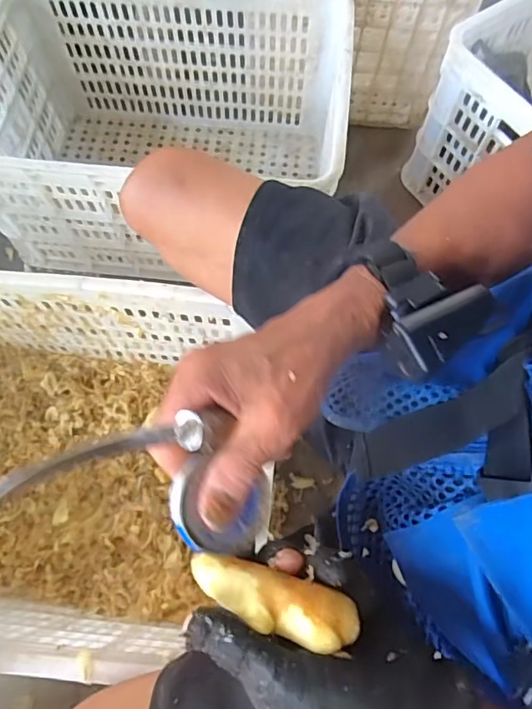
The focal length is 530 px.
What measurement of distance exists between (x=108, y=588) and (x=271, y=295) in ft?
1.442

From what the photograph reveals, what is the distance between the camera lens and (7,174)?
0.627m

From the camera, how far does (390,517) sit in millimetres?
355

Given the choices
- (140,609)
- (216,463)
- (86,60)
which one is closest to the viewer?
(216,463)

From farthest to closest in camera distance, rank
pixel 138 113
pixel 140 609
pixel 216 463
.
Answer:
pixel 138 113
pixel 140 609
pixel 216 463

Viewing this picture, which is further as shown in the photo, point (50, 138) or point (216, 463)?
point (50, 138)

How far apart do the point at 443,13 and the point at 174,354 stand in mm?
627

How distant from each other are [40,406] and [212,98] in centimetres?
58.8

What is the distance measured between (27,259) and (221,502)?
0.742 meters

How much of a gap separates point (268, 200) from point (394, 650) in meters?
0.353

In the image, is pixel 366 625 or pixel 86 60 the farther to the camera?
pixel 86 60

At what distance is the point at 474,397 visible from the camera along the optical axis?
31.4cm

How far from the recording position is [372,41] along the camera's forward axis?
0.795 metres

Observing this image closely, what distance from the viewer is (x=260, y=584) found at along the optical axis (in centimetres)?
29.2

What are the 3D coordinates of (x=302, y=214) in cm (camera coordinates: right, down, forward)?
(3.3, -12.9, 47.4)

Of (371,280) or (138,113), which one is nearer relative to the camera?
(371,280)

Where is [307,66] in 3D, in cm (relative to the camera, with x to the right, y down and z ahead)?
(6.6, -45.9, 81.2)

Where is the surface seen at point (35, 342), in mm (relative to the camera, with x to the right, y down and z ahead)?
(-324, -18, 735)

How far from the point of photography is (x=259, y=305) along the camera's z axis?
496mm

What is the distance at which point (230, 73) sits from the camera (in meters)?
0.847

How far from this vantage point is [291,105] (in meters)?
0.892

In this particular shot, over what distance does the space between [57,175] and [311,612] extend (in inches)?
21.89

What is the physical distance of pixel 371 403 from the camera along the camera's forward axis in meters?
0.354
